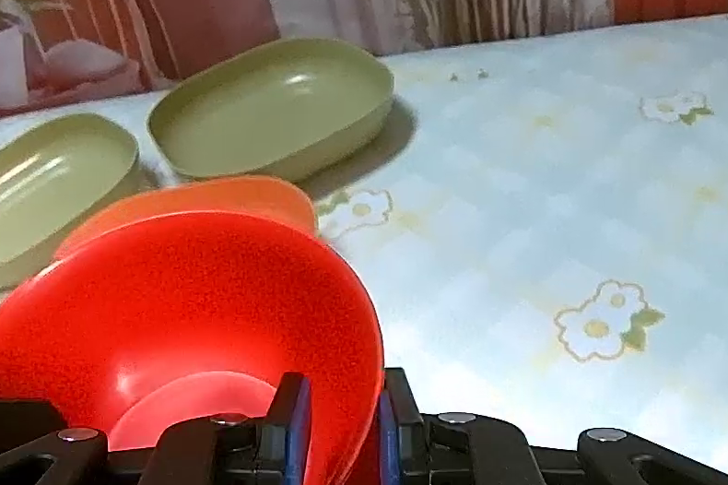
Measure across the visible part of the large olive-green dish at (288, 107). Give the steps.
Real size ≈ 14.6 cm
Edge pixels: (168, 163), (384, 65)
Apparent size = √((384 - 168)² + (163 - 65)²) = 237 px
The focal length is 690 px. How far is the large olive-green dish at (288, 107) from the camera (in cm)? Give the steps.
Depth = focal length · real size / apparent size = 690 · 14.6 / 237 = 42.5 cm
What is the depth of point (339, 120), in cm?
42.2
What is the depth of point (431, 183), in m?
0.368
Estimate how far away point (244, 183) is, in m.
0.347
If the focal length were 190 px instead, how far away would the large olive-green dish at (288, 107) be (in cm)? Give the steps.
Depth = focal length · real size / apparent size = 190 · 14.6 / 237 = 11.7 cm
